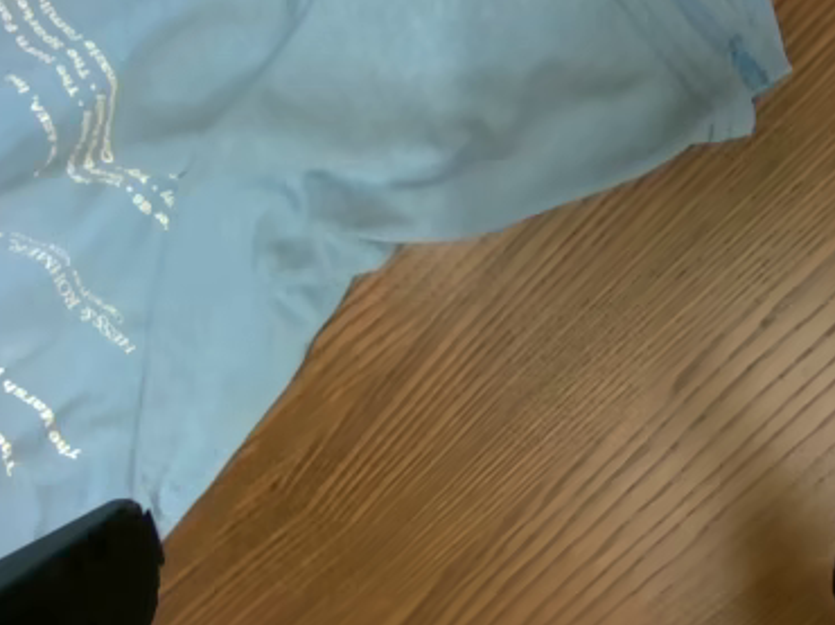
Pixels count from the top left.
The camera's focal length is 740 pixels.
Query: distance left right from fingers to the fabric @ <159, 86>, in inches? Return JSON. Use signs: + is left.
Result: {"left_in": 5.3}
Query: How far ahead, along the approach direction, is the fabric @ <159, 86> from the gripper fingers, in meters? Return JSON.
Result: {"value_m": 0.221}
